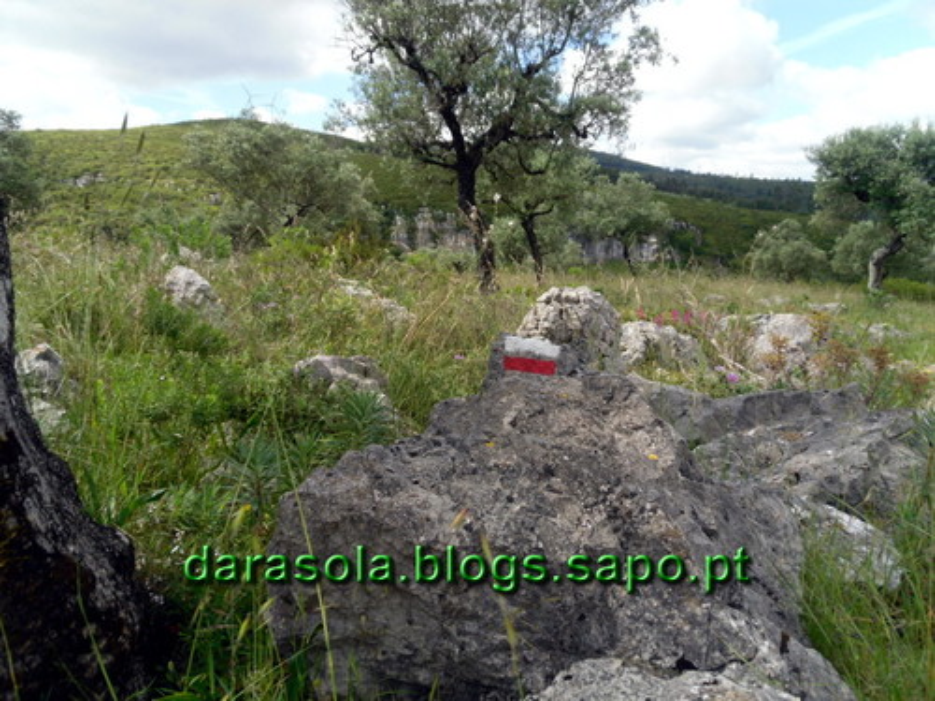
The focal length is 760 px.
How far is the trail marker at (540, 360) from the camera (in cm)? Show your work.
Edges: (487, 367), (580, 359)
Real span across the line of sight ≈ 28.2 cm
Apparent span = √((580 − 487)² + (367 − 359)²) = 93 px
Distance from the camera = focal length × real span ÷ apparent span = 760 × 28.2 ÷ 93 = 230.5 cm
